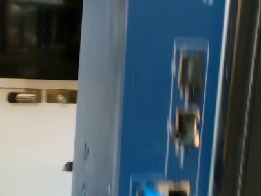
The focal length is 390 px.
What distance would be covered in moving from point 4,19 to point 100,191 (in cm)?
162.0

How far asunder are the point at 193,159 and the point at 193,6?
67 mm

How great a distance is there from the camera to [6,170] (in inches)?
68.76

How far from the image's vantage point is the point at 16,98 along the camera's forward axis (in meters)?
1.732

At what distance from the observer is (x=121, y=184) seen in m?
0.172

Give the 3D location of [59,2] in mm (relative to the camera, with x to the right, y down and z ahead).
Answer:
(-308, -414, 1713)

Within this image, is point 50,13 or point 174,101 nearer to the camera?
point 174,101

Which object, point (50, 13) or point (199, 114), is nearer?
point (199, 114)

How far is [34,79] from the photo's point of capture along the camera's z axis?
1.739 meters

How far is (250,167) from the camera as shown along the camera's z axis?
17.6 centimetres

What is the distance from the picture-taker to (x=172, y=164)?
0.175m

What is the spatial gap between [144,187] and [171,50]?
0.062 metres

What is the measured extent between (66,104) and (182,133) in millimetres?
1611

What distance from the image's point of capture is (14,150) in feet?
5.724

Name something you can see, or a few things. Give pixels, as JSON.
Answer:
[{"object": "blue switch", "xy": [121, 103]}]

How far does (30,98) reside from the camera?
1.742 metres

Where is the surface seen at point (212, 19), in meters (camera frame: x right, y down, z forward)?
(0.035, -0.033, 0.167)
